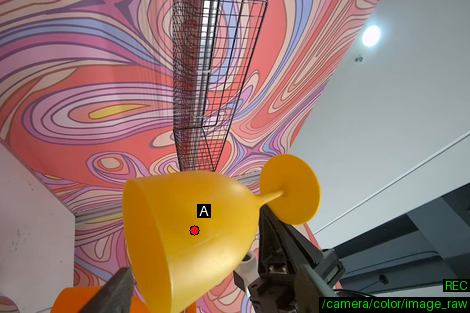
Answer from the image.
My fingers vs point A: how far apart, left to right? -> Close to 0.8 centimetres left.
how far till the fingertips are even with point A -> It's 3.0 centimetres.
